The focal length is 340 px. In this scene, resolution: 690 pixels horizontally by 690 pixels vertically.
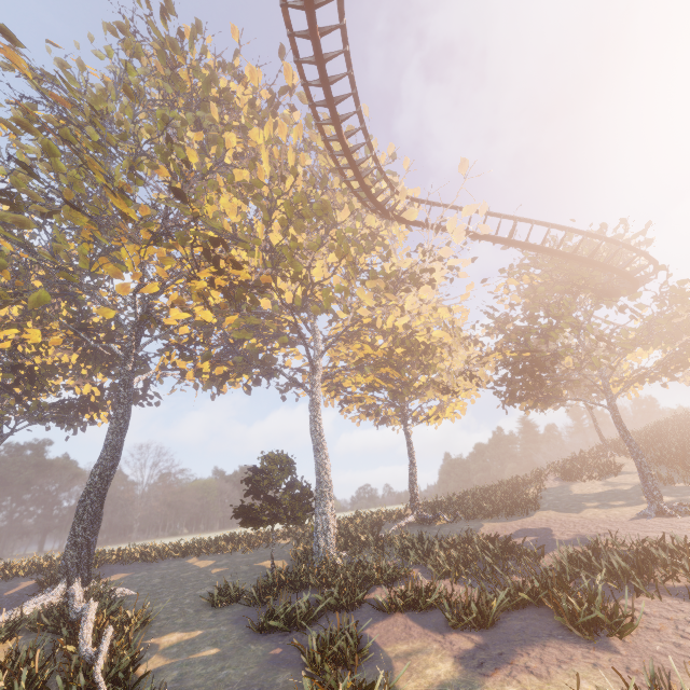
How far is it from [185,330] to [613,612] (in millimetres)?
21867

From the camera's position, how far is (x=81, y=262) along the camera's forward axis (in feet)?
60.8

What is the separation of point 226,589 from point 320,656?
358 inches

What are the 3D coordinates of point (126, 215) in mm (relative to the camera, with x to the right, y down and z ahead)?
(-11361, -6760, 17953)

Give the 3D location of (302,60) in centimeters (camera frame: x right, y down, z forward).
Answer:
(-175, -1167, 1417)

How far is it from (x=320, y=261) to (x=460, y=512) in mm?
21853

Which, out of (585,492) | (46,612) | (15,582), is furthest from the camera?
(585,492)

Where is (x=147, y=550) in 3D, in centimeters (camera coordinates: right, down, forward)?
(-1570, 1630, 2738)

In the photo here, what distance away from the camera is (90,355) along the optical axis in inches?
1188

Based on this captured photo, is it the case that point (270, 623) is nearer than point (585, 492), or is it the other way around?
point (270, 623)

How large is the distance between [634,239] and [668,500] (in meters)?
17.1

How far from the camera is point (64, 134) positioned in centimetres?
1820

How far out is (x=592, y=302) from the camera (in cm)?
2423

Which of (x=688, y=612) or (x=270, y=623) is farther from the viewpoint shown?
(x=270, y=623)

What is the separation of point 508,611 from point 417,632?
315cm

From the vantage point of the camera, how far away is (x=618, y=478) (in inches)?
1134

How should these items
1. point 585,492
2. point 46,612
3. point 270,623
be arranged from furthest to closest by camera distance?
1. point 585,492
2. point 46,612
3. point 270,623

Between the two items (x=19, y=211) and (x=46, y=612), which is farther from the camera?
(x=19, y=211)

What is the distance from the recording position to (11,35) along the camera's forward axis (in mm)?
14477

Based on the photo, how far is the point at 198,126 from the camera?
1143 inches

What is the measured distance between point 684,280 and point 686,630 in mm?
16342

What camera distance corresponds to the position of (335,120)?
52.6ft

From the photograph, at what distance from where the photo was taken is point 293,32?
13320 mm
